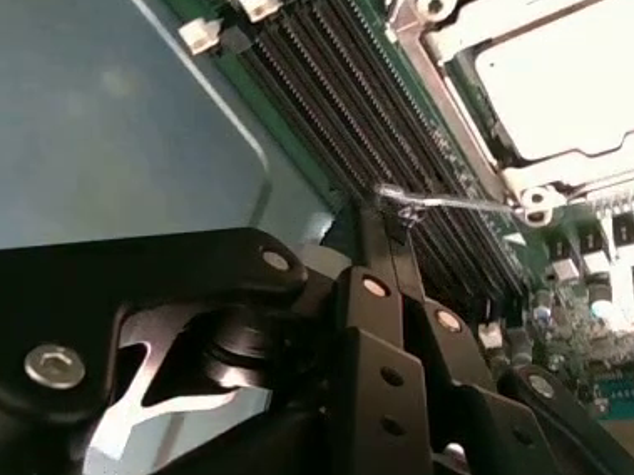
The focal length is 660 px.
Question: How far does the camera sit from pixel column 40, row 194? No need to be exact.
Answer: 143 mm

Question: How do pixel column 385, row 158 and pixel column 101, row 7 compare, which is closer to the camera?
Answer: pixel column 101, row 7

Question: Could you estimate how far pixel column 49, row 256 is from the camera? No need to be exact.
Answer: 89 mm

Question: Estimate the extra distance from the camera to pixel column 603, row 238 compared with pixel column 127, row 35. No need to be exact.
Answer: 37 mm

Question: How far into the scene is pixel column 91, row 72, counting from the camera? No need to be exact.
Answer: 164 mm

